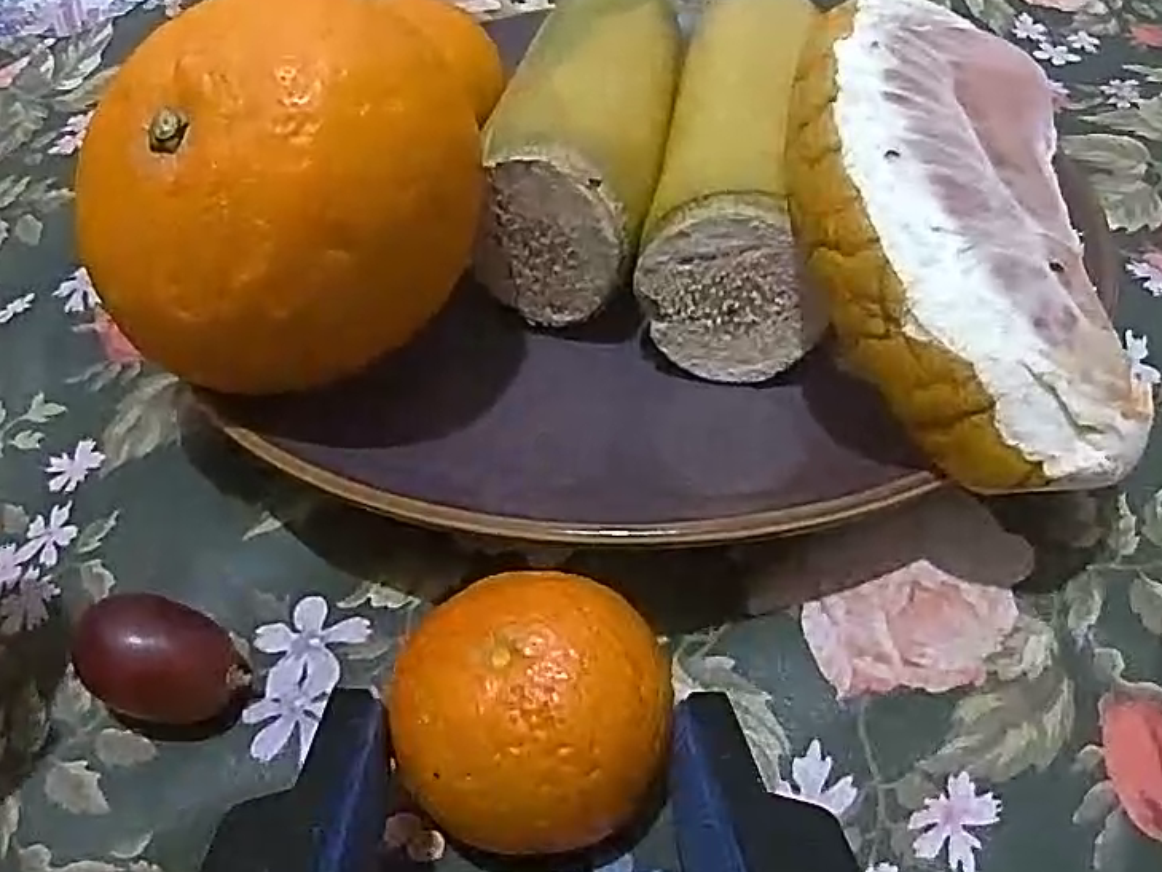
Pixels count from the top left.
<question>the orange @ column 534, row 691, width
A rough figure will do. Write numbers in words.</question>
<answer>thirty-four millimetres</answer>
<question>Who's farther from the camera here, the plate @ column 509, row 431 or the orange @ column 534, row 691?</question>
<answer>the plate</answer>
